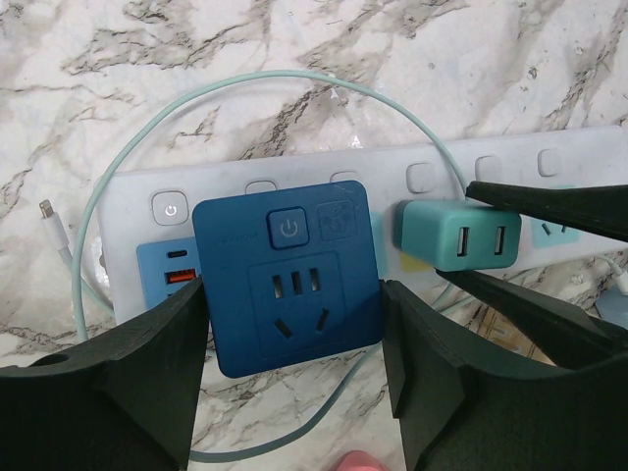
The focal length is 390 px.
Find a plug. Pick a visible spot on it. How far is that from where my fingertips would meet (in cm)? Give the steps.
Where the fingertips would meet: at (299, 289), depth ≈ 14.9 cm
Plug: at (456, 235), depth ≈ 15.6 cm
Ahead = object depth − fingertip depth = 15.6 − 14.9 = 0.7 cm
Right of the fingertips ≈ 6.3 cm
Down from the fingertips ≈ -2.1 cm
Straight-line distance = √(ahead² + right² + down²) = √(0.7² + 6.3² + (-2.1)²) = 6.7 cm
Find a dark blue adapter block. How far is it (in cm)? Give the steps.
Pixel: (287, 255)
Edge pixels: (277, 190), (301, 361)
Span in pixels = √((301 − 277)² + (361 − 190)²) = 173 px
Actual span ≈ 5.7 cm
Distance from the camera = focal length × actual span ÷ span in pixels = 390 × 5.7 ÷ 173 = 12.8 cm
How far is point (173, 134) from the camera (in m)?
0.200
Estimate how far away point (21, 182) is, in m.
0.184
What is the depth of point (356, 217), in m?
0.132
